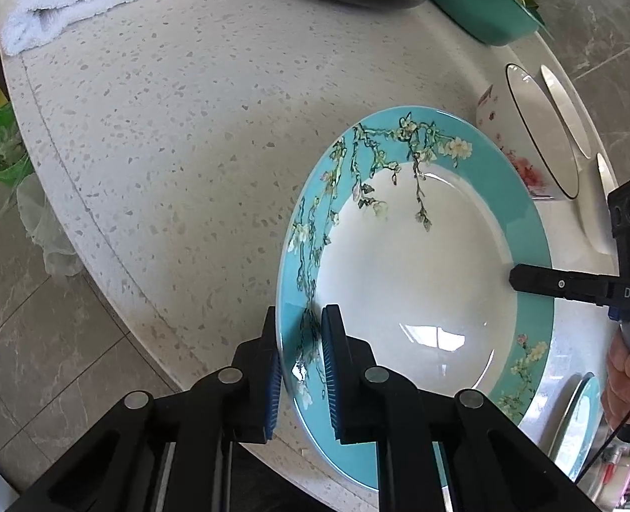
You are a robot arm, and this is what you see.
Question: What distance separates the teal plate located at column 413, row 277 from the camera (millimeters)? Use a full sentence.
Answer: The camera sees the teal plate located at column 413, row 277 at a depth of 167mm.

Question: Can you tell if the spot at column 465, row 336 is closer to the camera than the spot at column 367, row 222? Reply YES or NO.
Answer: NO

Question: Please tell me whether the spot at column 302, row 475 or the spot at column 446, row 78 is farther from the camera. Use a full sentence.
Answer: Ranking the spot at column 302, row 475 and the spot at column 446, row 78 by depth, the farther comes out as the spot at column 446, row 78.

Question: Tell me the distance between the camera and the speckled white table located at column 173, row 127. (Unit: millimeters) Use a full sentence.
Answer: The camera is separated from the speckled white table located at column 173, row 127 by 133mm.

